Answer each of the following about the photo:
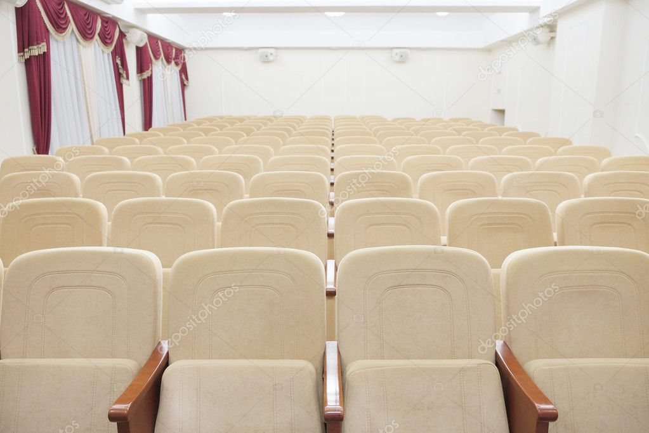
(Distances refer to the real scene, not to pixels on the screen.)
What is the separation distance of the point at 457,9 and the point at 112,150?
8428 mm

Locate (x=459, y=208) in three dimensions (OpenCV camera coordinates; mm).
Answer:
(783, -46, 2928)

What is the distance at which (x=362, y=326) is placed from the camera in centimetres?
199

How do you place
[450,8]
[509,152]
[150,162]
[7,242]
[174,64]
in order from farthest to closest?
[174,64] > [450,8] > [509,152] > [150,162] > [7,242]

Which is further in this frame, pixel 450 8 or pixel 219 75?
pixel 219 75

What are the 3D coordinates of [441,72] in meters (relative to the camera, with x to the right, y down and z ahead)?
(3.90, -4.80, 16.88)

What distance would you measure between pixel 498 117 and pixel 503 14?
346 cm

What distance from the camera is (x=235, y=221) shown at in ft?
9.95

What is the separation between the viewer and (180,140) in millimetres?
7031

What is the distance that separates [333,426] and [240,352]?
515 mm

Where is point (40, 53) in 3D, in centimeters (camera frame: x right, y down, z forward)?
(-424, -243, 754)

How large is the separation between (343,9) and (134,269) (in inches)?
412

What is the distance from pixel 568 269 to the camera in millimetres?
2016

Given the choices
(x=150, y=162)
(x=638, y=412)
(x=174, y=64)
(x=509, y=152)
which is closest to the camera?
(x=638, y=412)

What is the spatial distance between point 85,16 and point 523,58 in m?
10.1

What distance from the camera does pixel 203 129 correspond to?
9602mm

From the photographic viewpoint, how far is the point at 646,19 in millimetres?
7473

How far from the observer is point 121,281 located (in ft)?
6.58

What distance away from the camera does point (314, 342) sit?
79.0 inches

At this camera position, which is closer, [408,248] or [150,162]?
[408,248]

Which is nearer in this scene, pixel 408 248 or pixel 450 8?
pixel 408 248

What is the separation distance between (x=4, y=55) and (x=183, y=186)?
15.9 ft

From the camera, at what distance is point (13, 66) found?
7.07 metres
